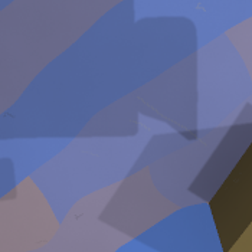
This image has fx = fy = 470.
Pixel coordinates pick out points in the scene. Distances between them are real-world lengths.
The estimated distance from the spot at pixel (5, 216) to the spot at pixel (65, 129) is 2 inches.
In camera coordinates, the spot at pixel (23, 180) has a depth of 8 inches.
The spot at pixel (5, 216) appears at a camera distance of 8 inches.
The camera sees the spot at pixel (228, 67) at a depth of 7 inches.
